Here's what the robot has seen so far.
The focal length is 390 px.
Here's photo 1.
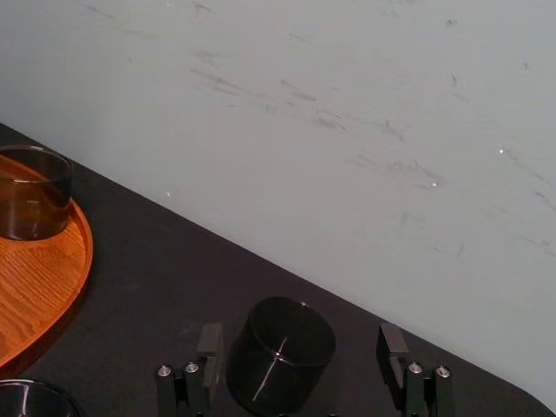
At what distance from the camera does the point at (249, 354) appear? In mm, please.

around 263 mm

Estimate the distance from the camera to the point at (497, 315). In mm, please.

around 392 mm

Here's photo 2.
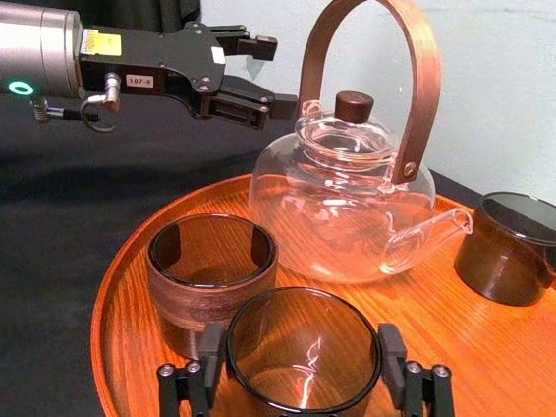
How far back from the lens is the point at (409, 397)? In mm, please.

around 141 mm

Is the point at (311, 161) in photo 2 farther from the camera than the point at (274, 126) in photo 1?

nope

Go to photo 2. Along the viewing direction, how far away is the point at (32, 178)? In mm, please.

around 398 mm

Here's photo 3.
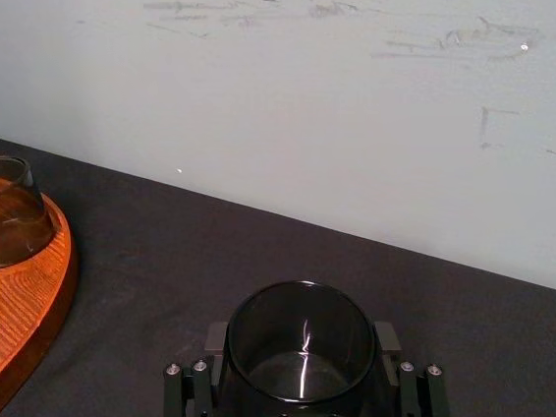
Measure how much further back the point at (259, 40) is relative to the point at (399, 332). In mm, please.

around 39 mm

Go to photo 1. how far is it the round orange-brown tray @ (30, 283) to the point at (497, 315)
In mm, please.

around 432 mm

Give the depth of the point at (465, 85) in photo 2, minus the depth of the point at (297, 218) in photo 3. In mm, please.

75 mm

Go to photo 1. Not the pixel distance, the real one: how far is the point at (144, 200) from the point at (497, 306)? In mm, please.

around 410 mm

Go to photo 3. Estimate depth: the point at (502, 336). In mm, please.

around 246 mm

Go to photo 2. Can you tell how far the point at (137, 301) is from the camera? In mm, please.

around 253 mm

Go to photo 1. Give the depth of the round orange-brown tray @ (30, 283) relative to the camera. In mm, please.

around 298 mm

